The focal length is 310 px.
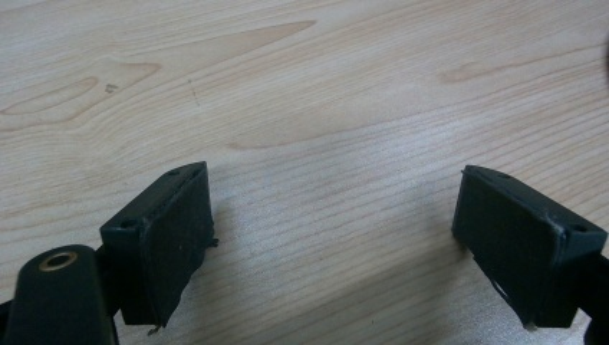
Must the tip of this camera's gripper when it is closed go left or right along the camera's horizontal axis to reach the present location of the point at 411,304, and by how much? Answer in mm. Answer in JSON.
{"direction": "right", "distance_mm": 31}

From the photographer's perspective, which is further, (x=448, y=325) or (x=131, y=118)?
(x=131, y=118)

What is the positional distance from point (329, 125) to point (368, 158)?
24 millimetres

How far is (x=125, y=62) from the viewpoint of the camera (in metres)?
0.16

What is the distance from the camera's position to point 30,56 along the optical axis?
0.16 meters

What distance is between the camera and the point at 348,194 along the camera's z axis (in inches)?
5.29

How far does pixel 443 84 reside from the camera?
0.16m

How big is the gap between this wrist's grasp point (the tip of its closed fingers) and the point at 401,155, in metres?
0.05

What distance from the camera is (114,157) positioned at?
140 millimetres

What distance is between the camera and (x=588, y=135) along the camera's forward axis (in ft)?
0.48

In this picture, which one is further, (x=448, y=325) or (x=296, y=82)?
(x=296, y=82)

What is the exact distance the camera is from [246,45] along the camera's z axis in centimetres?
16.6

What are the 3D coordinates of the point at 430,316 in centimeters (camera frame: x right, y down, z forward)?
(4.8, 5.5, 11.8)

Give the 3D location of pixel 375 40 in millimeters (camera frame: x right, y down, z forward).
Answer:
(38, -71, 168)

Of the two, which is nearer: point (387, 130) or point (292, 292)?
point (292, 292)

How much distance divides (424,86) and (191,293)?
0.14 m

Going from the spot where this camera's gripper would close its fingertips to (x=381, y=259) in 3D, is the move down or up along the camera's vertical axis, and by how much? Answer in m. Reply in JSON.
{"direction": "down", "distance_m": 0.027}

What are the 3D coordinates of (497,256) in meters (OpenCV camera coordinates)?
(0.052, 0.023, 0.083)

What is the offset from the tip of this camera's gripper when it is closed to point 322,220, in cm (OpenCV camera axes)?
(-0.2, 1.2, 1.7)

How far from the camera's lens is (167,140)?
0.14 metres

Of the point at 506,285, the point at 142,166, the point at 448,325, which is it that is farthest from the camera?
the point at 142,166

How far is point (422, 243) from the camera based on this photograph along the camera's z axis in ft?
0.42

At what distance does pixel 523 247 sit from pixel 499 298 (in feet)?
0.20

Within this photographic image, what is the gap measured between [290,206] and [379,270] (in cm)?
4.4

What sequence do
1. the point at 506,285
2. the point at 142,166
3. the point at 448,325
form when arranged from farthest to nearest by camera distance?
the point at 142,166 → the point at 448,325 → the point at 506,285

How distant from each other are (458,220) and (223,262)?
0.09 metres

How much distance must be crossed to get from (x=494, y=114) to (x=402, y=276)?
0.09 m
